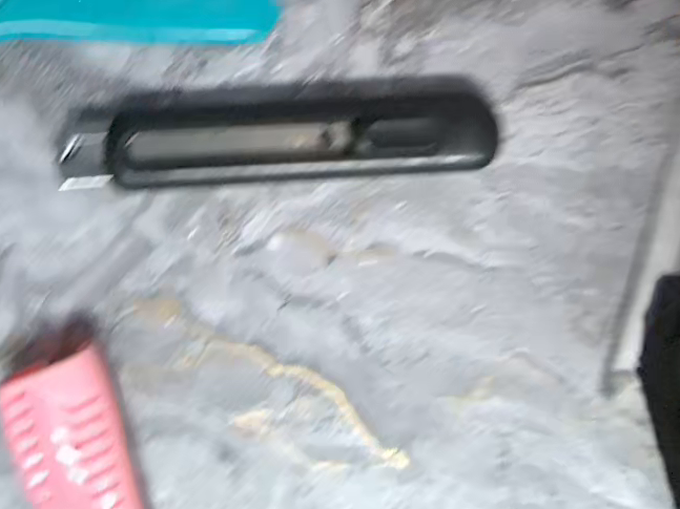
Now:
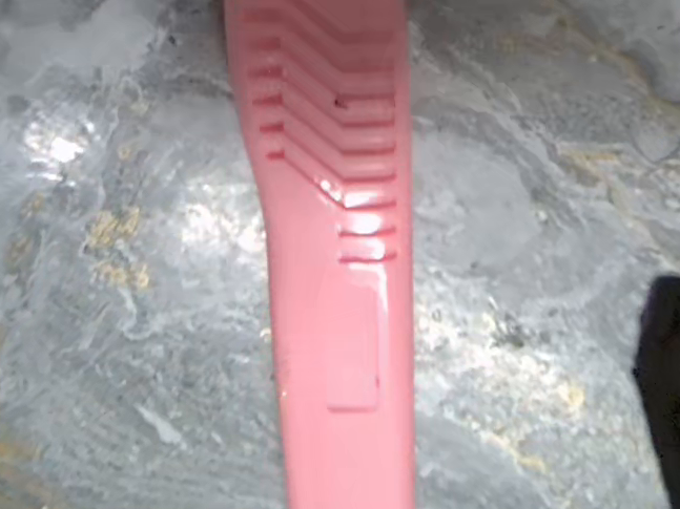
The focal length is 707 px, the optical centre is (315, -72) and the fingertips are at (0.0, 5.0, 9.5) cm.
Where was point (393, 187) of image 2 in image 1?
[121, 490]
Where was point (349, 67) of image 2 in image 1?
[78, 425]
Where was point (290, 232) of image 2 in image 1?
out of view
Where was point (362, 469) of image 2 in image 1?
out of view
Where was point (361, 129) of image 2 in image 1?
[93, 461]
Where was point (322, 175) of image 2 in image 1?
[77, 501]
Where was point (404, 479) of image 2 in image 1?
out of view
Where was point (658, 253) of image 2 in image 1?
[307, 463]
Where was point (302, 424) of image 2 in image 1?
out of view
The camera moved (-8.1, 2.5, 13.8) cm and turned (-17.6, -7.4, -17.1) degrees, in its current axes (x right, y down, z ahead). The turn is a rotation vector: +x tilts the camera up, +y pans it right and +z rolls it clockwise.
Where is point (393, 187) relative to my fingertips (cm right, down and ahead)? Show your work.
Match in image 1: (121, 490)
Lens distortion: small
Without the rotation = (121, 490) rotated by (17.6, 7.4, 17.1) degrees = (139, 137)
Parallax in x = 139 − 393 = -254 px
Pixels from centre = 139 − 315 = -176 px
Depth = (focal length × move right − pixels from centre × move ahead) ÷ parallax = (707 × (-8.1) − (-176) × 13.8) ÷ (-254) = (-5726.7 − (-2428.8)) ÷ (-254) = -3297.9 ÷ (-254) = 13.0 cm
Right of the camera ≈ 1.4 cm
Down from the camera ≈ 4.5 cm
From the fingertips = (right, down, depth) − fingertips = (1.4, 4.5, 13.0) − (0.0, 5.0, 9.5) = (1.4, -0.5, 3.5) cm
Would closing now pinch that exact spot? no
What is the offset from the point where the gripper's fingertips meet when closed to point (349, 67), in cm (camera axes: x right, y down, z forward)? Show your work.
Match in image 1: (78, 425)
Lens distortion: small
Without the rotation = (78, 425) rotated by (17.6, 7.4, 17.1) degrees = (116, 81)
Parallax in x = 116 − 349 = -233 px
Pixels from centre = 116 − 315 = -199 px
Depth = (focal length × move right − pixels from centre × move ahead) ÷ parallax = (707 × (-8.1) − (-199) × 13.8) ÷ (-233) = (-5726.7 − (-2746.2)) ÷ (-233) = -2980.5 ÷ (-233) = 12.8 cm
Right of the camera = (x − centre x) × depth ÷ focal length = (349 − 315) × 12.8 ÷ 707 = 0.6 cm
Down from the camera = (y − centre y) × depth ÷ focal length = (67 − (-72)) × 12.8 ÷ 707 = 2.5 cm
From the fingertips = (right, down, depth) − fingertips = (0.6, 2.5, 12.8) − (0.0, 5.0, 9.5) = (0.6, -2.5, 3.3) cm
Would closing now pinch that exact spot? no
